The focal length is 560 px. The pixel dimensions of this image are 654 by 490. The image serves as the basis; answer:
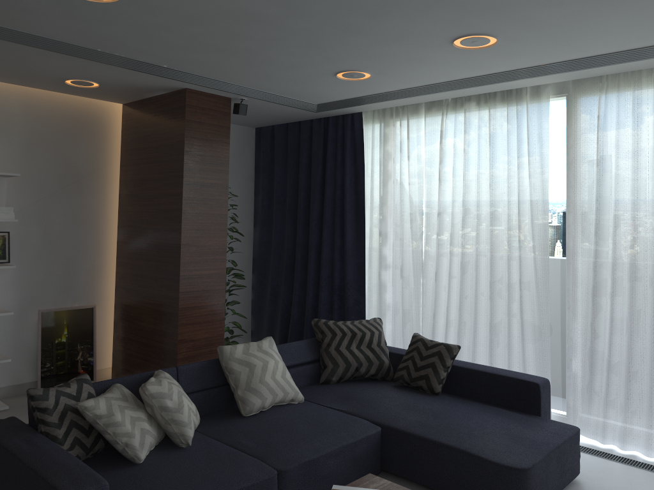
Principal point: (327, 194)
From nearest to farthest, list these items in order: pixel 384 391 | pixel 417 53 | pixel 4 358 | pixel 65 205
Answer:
1. pixel 417 53
2. pixel 384 391
3. pixel 4 358
4. pixel 65 205

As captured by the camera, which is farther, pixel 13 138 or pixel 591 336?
pixel 13 138

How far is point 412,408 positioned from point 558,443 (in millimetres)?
856

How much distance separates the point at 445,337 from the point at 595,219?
159 centimetres

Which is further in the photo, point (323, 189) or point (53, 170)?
point (323, 189)

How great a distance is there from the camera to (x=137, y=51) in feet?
11.8

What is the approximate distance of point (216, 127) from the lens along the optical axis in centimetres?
476

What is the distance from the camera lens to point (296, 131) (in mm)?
6000

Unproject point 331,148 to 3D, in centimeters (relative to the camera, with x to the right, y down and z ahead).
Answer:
(4, -46, 564)

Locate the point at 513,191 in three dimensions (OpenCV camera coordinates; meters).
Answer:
(1.47, -0.02, 4.44)

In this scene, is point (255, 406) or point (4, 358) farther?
point (4, 358)

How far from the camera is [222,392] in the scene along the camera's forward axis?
3.54 m

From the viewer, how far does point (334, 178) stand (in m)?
5.63

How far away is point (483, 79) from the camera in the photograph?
4081 millimetres

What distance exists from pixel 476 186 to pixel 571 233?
0.82m

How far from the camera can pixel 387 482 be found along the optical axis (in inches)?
98.2

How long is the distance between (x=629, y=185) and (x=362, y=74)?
6.53 ft

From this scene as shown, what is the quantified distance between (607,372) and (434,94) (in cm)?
240

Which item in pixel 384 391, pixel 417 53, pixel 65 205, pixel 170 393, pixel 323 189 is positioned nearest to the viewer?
pixel 170 393

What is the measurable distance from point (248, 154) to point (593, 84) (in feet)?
12.0

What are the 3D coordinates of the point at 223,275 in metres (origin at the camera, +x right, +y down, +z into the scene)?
(-0.88, 0.69, 4.79)

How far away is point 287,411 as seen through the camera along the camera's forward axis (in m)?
3.44

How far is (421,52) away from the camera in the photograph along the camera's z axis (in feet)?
11.5
